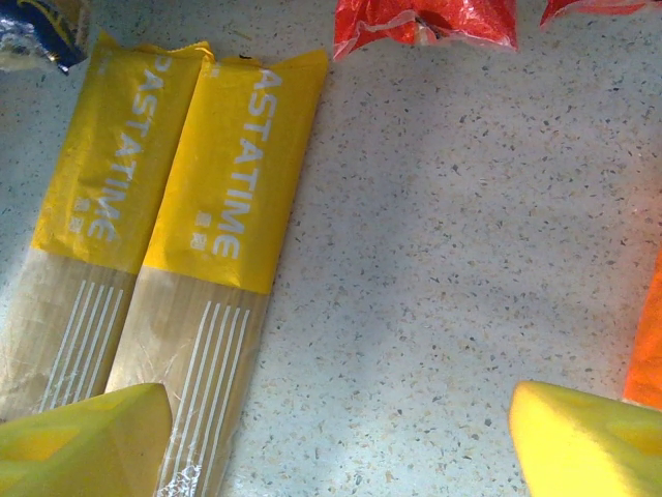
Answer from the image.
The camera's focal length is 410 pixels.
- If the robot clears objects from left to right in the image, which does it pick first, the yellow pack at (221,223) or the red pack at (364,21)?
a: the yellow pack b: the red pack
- a
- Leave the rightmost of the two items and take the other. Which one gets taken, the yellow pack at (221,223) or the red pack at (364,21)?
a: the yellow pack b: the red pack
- a
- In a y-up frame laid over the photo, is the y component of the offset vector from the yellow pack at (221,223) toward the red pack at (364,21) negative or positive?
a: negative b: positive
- b
